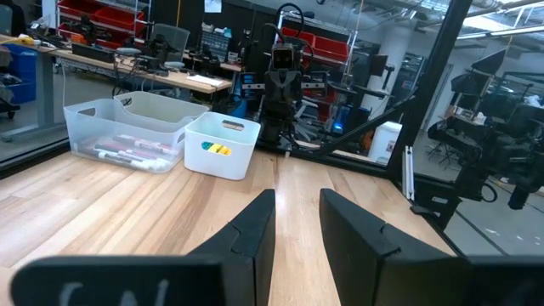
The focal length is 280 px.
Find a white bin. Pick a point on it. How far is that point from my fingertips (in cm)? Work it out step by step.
Where the fingertips would meet: pixel (299, 203), depth ≈ 11.0 cm
White bin: pixel (214, 128), depth ≈ 69.1 cm
Ahead = object depth − fingertip depth = 69.1 − 11.0 = 58.1 cm
Right of the fingertips ≈ -15.9 cm
Down from the fingertips ≈ -8.6 cm
Total distance = √(ahead² + right² + down²) = √(58.1² + (-15.9)² + (-8.6)²) = 60.8 cm
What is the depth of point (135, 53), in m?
2.23
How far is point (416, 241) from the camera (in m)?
0.06
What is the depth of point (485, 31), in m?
4.23
